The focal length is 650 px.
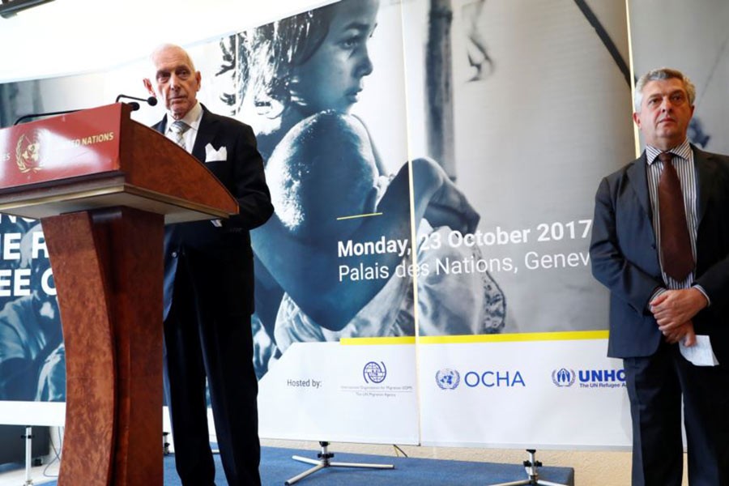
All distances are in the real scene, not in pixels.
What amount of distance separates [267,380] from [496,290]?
129 cm

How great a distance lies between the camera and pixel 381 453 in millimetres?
3539

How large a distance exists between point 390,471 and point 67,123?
2.25 meters

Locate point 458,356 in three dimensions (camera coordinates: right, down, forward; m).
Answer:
(0.41, 0.50, 2.83)

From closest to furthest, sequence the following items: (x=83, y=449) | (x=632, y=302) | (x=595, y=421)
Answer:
(x=83, y=449)
(x=632, y=302)
(x=595, y=421)

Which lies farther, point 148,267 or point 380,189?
point 380,189

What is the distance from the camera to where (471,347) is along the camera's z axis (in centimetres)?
280

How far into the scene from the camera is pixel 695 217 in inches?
83.5

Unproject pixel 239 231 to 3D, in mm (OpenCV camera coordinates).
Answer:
(-398, -37, 2062)

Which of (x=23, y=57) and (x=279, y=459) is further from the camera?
(x=23, y=57)

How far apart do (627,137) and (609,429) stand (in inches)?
45.7

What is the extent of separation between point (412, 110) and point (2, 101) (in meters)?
2.57

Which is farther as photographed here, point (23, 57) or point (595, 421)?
point (23, 57)

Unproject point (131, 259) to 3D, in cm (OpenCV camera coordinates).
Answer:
(-52, 4, 144)

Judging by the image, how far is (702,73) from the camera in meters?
2.48

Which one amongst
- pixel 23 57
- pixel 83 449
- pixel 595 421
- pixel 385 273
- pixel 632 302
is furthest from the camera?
pixel 23 57

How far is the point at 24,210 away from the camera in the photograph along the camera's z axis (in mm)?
1441

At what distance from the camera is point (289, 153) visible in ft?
11.0

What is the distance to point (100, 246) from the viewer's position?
142 cm

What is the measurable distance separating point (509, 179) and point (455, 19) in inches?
30.5

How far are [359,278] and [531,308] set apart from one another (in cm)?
84

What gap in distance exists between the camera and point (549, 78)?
273cm

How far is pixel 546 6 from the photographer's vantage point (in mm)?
2754
